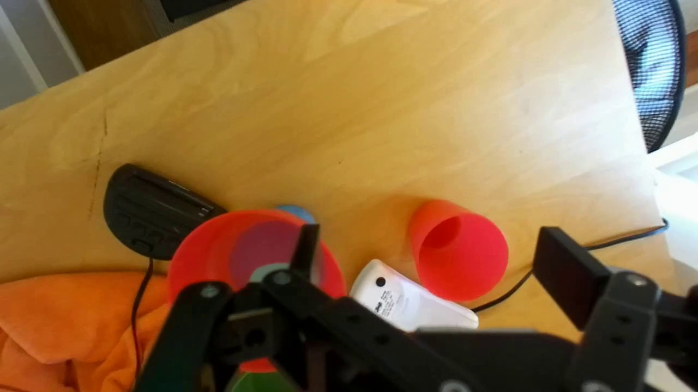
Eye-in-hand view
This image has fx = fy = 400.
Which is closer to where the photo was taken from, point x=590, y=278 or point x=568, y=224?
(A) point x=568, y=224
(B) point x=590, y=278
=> B
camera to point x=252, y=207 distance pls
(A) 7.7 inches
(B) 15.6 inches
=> B
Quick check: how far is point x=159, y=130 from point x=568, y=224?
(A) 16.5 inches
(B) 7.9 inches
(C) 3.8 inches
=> A
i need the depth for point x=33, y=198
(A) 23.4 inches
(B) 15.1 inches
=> B
